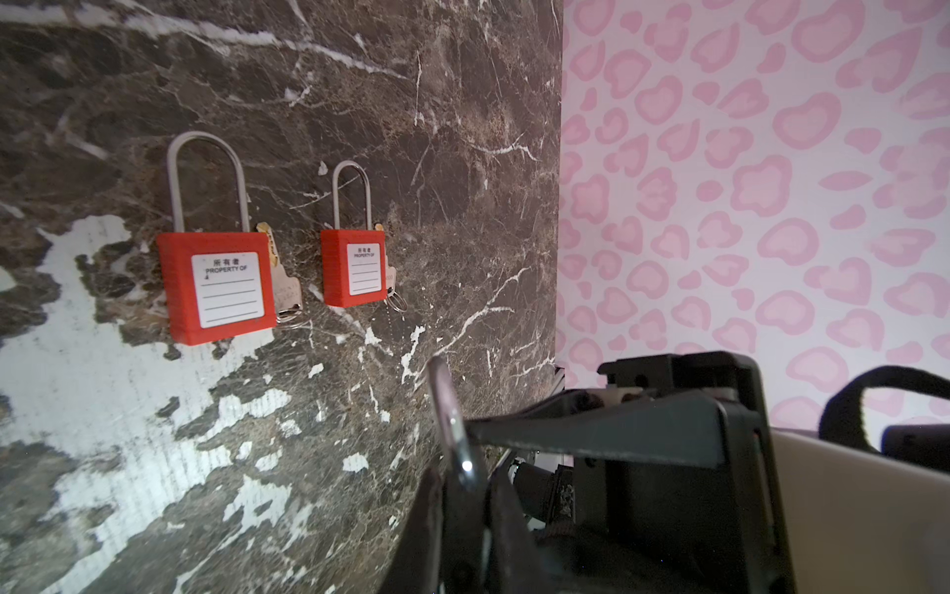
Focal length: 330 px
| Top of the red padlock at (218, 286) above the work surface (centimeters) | 2 |
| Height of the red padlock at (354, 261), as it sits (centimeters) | 2 |
